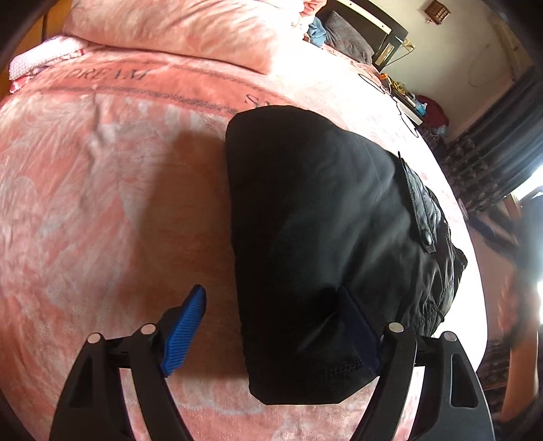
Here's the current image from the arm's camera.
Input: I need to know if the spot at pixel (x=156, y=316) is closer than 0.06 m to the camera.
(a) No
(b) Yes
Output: (a)
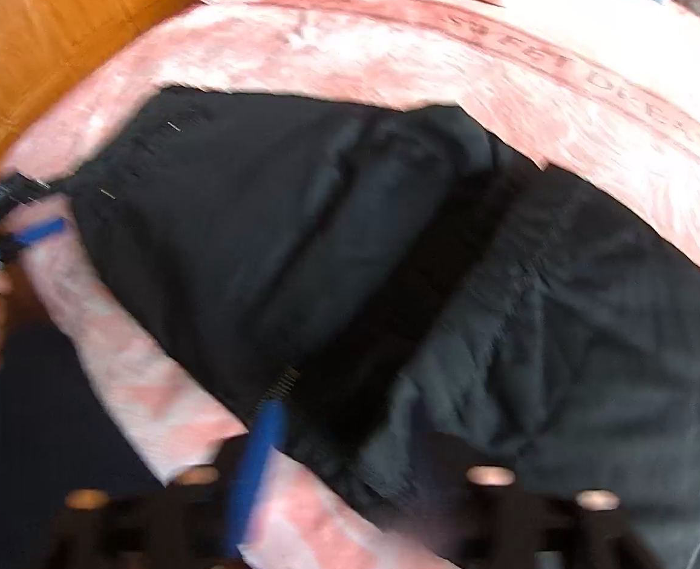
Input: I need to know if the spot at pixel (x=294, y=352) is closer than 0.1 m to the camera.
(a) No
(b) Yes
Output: (a)
